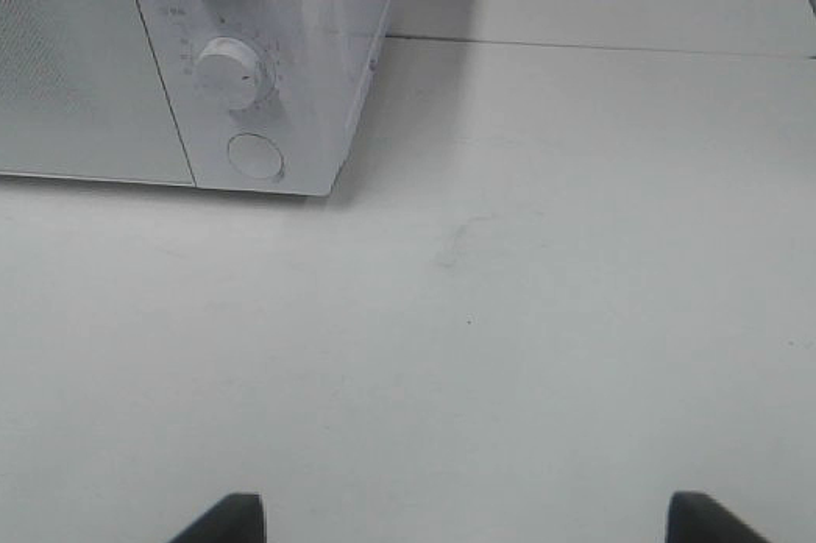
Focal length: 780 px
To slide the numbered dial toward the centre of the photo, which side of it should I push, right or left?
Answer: left
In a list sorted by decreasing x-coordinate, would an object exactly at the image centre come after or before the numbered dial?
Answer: before
